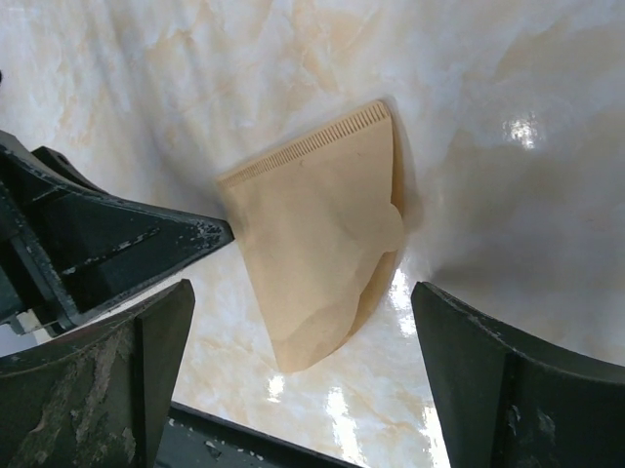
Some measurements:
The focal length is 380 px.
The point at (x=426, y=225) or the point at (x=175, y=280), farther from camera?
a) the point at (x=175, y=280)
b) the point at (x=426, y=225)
a) the point at (x=175, y=280)
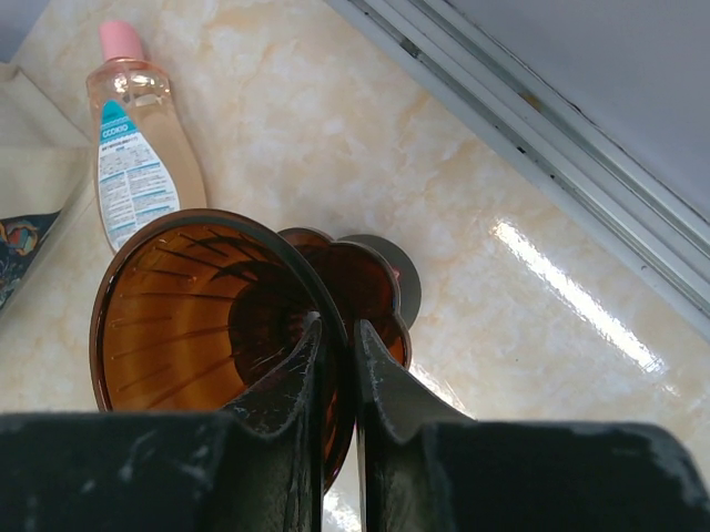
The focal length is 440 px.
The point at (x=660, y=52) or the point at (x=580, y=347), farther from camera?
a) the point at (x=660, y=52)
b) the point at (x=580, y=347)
b) the point at (x=580, y=347)
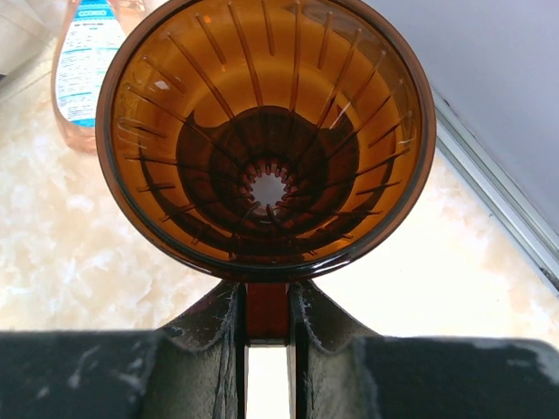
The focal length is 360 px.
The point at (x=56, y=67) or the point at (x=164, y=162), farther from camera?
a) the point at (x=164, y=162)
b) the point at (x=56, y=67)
b) the point at (x=56, y=67)
